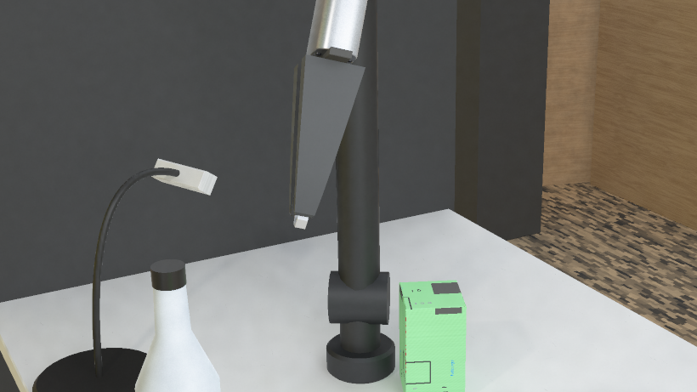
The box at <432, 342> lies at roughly 1.3 m from the camera.
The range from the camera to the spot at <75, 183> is 1.6 m.
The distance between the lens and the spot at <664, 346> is 1.4 m.
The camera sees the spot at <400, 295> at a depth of 1.3 m.
